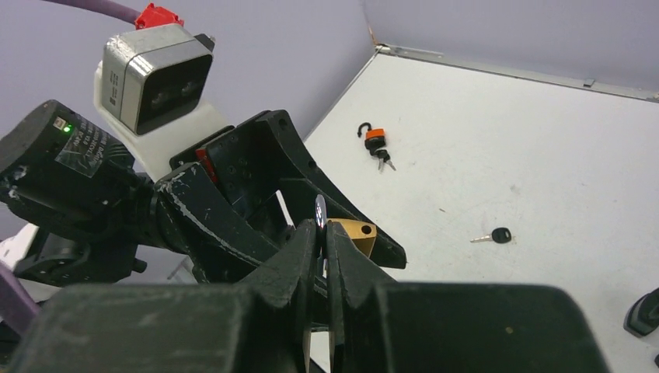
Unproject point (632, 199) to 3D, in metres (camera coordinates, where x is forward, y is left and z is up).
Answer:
(0.516, -0.472, -0.020)

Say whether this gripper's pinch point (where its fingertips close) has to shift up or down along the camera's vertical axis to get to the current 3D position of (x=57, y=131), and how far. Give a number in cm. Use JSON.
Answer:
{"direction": "up", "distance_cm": 4.8}

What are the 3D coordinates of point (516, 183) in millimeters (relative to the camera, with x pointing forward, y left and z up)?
(597, -337, 4)

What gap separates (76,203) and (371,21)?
2.947 feet

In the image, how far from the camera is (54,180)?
185mm

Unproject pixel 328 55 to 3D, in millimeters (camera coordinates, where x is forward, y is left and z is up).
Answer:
(870, -3, 337)

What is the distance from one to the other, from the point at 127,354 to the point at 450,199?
0.649m

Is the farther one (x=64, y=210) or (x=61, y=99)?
(x=61, y=99)

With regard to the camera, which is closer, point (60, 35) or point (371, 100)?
point (60, 35)

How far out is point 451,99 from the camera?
75.6 cm

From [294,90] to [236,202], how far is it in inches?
27.02

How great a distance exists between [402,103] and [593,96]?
1.207 ft

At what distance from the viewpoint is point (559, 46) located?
0.650 metres

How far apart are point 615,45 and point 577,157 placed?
0.210 metres

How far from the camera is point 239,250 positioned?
15.7cm

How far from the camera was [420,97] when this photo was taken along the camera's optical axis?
2.603 feet

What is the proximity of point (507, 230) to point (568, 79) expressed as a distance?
1.205 feet

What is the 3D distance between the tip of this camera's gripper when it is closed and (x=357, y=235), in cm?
4.5

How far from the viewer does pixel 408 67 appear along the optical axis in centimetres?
86.8

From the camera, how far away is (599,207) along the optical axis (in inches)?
20.74

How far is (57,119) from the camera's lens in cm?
18.4

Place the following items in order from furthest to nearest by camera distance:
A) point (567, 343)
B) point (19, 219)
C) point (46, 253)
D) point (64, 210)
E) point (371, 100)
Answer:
point (371, 100) > point (19, 219) > point (46, 253) > point (64, 210) > point (567, 343)

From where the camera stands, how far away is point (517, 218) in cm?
56.4

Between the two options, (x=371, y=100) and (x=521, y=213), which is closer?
(x=521, y=213)

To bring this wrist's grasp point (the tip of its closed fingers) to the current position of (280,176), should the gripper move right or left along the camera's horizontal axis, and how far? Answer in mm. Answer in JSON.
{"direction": "left", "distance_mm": 26}

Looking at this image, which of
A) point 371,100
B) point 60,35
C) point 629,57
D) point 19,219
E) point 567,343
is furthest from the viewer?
point 371,100

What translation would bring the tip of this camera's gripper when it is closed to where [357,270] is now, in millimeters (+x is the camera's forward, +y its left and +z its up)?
(-60, -11, -4)
